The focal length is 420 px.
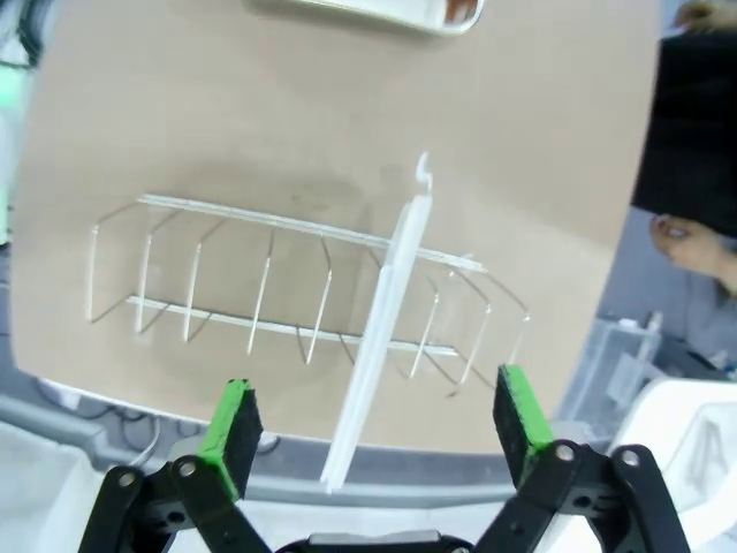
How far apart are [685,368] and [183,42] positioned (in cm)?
207.9

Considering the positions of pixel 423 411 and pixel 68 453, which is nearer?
pixel 423 411

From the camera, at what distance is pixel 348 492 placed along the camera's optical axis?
62.20 inches

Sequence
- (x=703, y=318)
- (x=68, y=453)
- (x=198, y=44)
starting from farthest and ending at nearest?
(x=703, y=318)
(x=68, y=453)
(x=198, y=44)

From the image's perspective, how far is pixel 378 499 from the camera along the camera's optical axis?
1.586m

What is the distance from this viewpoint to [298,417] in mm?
387

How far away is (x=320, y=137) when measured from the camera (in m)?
0.318

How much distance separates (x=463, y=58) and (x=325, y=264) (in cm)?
21.5

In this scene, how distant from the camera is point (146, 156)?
295mm

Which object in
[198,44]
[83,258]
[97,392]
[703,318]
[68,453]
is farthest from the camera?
[703,318]

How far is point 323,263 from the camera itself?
1.141 ft

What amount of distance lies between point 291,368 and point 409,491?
1.525 meters

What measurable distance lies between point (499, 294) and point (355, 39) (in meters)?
0.263

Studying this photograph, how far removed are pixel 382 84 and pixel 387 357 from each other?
0.786 ft

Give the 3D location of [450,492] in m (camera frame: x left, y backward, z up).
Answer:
(-0.361, -1.673, -0.913)

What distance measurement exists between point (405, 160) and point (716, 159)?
0.449 meters

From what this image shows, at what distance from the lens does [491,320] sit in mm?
395

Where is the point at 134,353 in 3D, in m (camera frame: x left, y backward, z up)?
(0.214, -0.338, -0.062)

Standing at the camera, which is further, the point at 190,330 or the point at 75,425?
the point at 75,425

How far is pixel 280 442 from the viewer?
1.475m

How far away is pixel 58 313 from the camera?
0.313m

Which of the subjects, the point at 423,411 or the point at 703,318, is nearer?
the point at 423,411

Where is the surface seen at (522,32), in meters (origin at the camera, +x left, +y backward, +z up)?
(-0.140, -0.317, 0.231)
